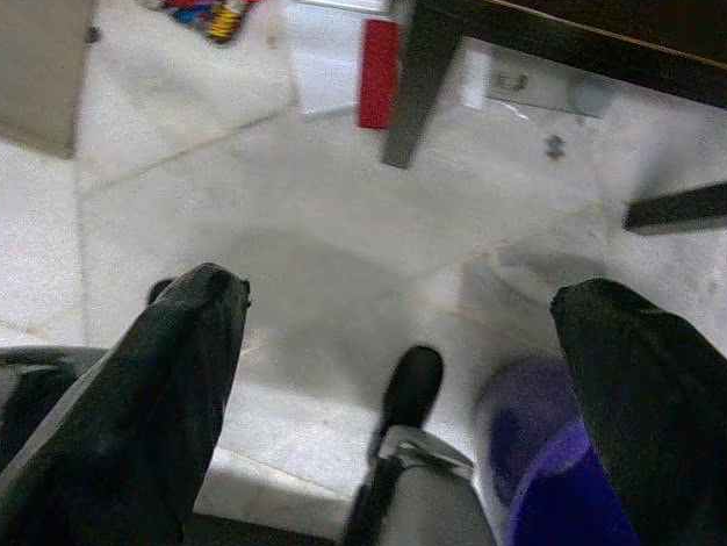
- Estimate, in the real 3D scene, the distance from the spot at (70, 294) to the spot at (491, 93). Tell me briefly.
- Best guess: 65.2 cm.
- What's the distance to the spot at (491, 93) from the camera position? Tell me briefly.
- 63.0 cm or so.
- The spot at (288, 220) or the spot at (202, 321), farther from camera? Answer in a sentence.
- The spot at (288, 220) sits farther back.
